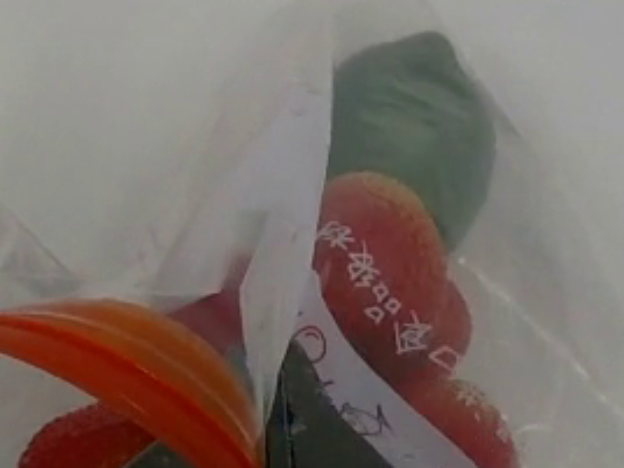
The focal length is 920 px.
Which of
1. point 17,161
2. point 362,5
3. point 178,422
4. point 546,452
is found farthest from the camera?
point 362,5

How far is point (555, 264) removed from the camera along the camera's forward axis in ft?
1.09

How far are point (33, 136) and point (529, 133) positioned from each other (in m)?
0.19

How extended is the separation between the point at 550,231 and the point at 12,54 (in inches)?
8.52

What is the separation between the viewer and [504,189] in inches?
13.50

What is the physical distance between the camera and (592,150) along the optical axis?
0.35 meters

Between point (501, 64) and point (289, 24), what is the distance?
0.09 metres

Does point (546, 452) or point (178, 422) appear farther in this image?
point (546, 452)

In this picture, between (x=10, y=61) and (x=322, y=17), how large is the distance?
0.12 metres

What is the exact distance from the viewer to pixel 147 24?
0.36 metres

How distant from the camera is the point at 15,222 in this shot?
0.33 m

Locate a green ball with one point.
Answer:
[410,124]

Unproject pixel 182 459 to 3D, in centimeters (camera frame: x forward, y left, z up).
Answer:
(9.6, 1.4, -2.4)

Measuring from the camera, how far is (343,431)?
4.18 inches

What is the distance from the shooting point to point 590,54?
0.36 meters

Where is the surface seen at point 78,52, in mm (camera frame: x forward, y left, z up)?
(355, 92, 71)

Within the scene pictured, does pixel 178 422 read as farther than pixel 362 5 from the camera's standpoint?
No

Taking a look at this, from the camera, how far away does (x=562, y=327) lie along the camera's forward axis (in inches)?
12.83

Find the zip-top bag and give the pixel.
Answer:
(546, 345)
